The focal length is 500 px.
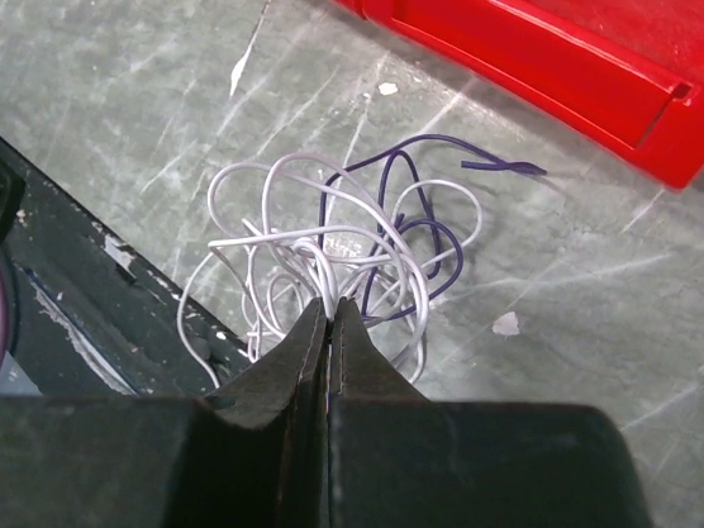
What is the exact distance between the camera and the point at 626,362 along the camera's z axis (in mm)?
160

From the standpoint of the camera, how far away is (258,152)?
24.0 centimetres

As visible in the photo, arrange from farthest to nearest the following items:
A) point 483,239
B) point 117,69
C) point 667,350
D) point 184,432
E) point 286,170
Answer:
1. point 117,69
2. point 286,170
3. point 483,239
4. point 667,350
5. point 184,432

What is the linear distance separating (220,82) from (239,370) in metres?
0.15

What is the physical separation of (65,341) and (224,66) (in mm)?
197

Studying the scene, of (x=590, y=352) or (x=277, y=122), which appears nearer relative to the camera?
(x=590, y=352)

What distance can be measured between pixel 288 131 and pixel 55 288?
20.2cm

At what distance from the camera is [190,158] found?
0.27 metres

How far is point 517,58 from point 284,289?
0.431 feet

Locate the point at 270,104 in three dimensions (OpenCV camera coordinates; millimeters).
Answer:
(-39, -77, 237)

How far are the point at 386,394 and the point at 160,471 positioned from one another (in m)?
0.05

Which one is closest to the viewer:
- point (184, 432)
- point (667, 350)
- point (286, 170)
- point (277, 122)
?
point (184, 432)

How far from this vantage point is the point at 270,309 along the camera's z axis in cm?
21.5

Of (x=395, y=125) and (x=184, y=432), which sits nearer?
(x=184, y=432)

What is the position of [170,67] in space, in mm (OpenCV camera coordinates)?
(-102, -111, 275)

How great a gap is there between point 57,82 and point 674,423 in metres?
0.39

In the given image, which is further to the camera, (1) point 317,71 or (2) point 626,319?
(1) point 317,71

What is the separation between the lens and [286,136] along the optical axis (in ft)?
0.76

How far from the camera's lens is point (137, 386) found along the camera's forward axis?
27.7 cm

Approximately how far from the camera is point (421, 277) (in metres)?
0.15

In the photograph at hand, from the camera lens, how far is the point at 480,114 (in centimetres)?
18.6

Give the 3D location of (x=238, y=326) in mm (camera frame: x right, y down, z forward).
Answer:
(-55, 30, 244)

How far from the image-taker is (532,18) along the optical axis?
132 mm
